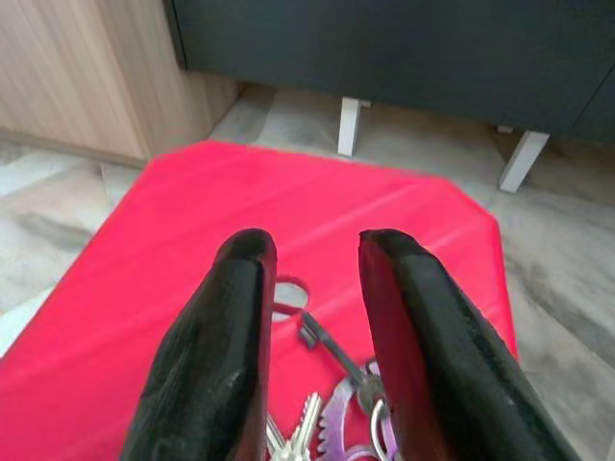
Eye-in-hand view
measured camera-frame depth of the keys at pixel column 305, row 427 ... 17.0 cm
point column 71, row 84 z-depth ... 74.4 cm
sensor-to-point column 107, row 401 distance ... 18.2 cm
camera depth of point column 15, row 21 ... 67.4 cm
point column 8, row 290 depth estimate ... 74.2 cm
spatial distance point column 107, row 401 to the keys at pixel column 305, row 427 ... 9.4 cm
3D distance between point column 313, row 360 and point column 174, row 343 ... 14.3 cm
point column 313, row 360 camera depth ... 19.3 cm
